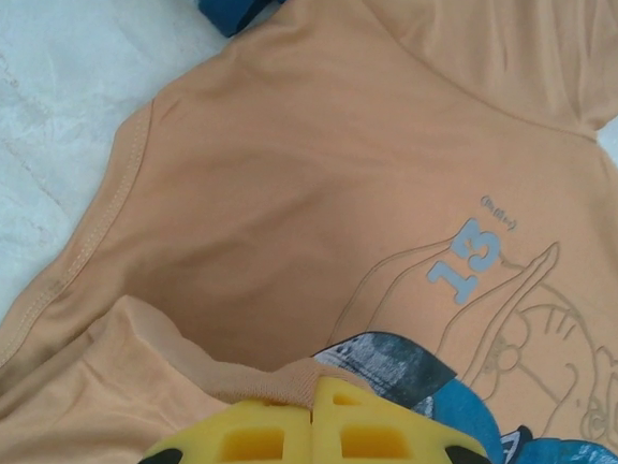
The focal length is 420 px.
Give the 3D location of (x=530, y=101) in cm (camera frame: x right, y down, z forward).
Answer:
(12.9, -7.6, 24.5)

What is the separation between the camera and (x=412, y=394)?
231 mm

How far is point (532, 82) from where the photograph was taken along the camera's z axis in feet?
0.805

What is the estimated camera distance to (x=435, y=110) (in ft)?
0.770

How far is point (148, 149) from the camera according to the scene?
209mm

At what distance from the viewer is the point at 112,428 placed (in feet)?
0.646

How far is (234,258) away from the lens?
216mm

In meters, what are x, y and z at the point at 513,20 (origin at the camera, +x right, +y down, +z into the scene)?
(0.117, -0.121, 0.243)

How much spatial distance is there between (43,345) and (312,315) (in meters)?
0.133

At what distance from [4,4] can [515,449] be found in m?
0.355

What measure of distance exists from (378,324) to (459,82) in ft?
0.468

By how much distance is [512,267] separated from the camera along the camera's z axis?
0.243 metres

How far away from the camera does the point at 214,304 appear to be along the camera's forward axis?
214mm

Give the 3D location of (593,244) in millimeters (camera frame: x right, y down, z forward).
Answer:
(172, 7, 252)

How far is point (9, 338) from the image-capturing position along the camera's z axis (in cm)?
19.7

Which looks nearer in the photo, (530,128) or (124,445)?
(124,445)

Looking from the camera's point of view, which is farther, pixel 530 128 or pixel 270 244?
pixel 530 128

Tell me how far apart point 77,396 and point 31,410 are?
0.070ft

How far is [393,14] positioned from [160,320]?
0.655 ft
